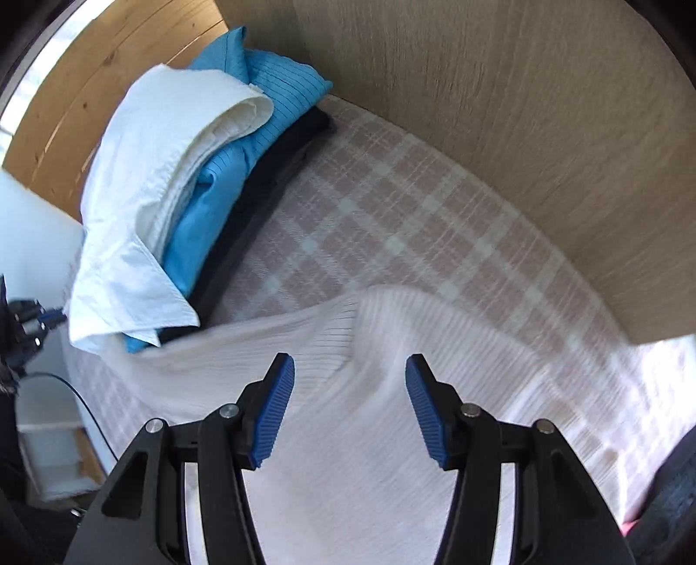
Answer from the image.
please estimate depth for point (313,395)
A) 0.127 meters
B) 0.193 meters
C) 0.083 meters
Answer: B) 0.193 meters
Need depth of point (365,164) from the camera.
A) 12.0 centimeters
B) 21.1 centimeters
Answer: B) 21.1 centimeters
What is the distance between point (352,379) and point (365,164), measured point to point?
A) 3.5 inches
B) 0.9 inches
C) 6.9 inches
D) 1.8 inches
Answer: C) 6.9 inches
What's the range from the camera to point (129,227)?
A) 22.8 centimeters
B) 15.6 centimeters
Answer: B) 15.6 centimeters
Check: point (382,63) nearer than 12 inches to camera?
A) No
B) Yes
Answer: B) Yes
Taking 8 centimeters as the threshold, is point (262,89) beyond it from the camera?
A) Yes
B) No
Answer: A) Yes
